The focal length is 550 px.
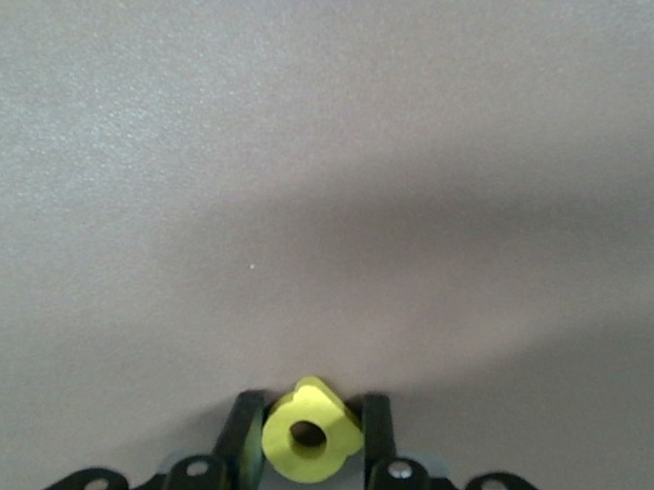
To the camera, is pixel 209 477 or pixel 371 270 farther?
pixel 371 270

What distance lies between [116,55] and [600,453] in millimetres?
177

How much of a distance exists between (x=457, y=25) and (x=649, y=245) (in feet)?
0.266

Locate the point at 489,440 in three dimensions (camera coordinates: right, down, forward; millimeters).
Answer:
(47, 57, 160)

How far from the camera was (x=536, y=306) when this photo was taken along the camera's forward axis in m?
0.154

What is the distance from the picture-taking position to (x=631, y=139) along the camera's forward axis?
14.6 centimetres

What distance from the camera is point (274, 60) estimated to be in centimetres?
14.7

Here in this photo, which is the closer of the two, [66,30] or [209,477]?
[209,477]

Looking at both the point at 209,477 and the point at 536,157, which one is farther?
the point at 536,157

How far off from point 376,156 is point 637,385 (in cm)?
10.0

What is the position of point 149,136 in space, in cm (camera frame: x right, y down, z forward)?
(-4.8, -2.9, 15.1)

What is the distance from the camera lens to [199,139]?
150 mm

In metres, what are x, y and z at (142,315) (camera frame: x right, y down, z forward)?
(-0.052, 0.020, 0.158)

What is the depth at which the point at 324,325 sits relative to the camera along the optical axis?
0.157m

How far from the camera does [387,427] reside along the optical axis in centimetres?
14.0

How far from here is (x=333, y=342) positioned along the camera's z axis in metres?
0.157

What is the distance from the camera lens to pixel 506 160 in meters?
0.148

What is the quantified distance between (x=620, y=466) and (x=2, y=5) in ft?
0.708

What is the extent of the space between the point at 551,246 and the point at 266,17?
10.0 cm

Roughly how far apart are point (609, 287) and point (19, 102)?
0.559 ft

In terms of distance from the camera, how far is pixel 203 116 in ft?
0.491
